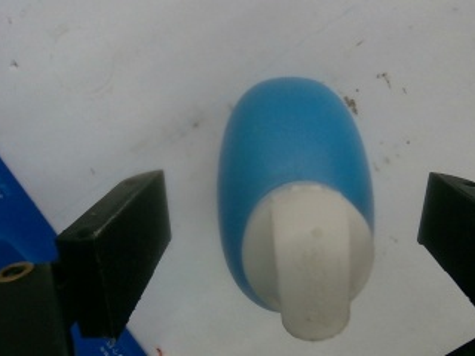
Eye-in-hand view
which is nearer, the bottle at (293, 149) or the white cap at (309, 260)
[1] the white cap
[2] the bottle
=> [1]
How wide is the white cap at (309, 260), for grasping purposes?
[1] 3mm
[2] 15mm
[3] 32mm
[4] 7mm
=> [3]
